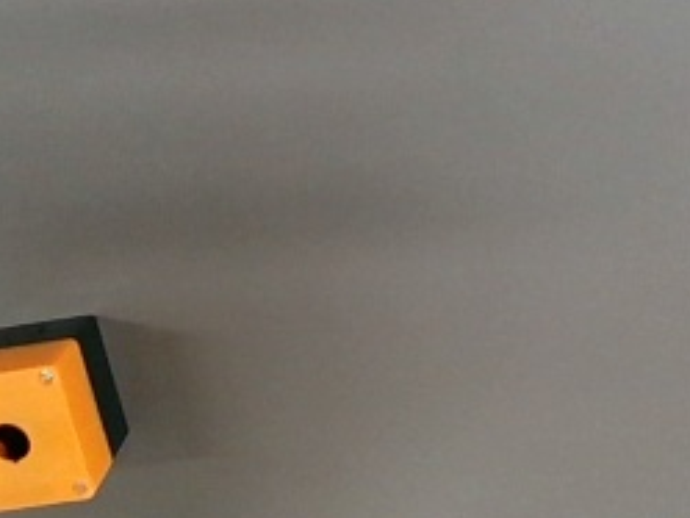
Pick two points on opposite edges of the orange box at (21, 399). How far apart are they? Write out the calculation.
Actual size ~ 9.7 cm
Edges: (1, 329), (51, 502)
Size in the image = sqrt((51 - 1)**2 + (502 - 329)**2) = 180 px
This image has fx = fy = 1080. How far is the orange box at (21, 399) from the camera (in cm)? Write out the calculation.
Distance from the camera = focal length * actual size / size in the image = 1080 * 9.7 / 180 = 58.2 cm
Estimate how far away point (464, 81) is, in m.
0.553
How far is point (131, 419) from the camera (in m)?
0.613
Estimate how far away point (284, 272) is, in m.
0.586
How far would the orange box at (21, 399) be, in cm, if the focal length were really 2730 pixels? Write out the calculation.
Distance from the camera = focal length * actual size / size in the image = 2730 * 9.7 / 180 = 147.1 cm
